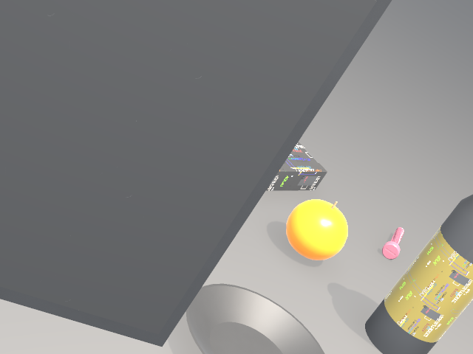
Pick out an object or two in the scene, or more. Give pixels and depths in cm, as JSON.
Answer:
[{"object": "bolt", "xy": [392, 245], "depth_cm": 126.7}]

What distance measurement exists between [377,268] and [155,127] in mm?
662

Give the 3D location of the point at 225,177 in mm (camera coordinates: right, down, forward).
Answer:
(-7, 0, 669)

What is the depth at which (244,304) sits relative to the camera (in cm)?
98.2

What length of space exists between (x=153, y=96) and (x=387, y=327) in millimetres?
542

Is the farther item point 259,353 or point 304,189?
point 304,189

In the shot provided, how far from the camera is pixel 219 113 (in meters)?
0.639

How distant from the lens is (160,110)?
2.070 ft

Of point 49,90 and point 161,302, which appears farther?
point 161,302

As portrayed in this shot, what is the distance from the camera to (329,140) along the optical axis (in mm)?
1516

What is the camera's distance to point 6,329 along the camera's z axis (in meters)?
0.795

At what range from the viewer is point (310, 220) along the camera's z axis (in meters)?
1.124

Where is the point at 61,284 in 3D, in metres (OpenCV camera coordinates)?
(-0.127, 0.078, 0.699)

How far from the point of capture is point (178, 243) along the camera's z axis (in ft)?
2.281

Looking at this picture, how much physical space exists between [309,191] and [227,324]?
0.402 metres

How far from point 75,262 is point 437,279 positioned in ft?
1.560

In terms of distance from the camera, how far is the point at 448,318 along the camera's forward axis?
41.22 inches

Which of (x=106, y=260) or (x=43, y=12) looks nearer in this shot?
(x=43, y=12)
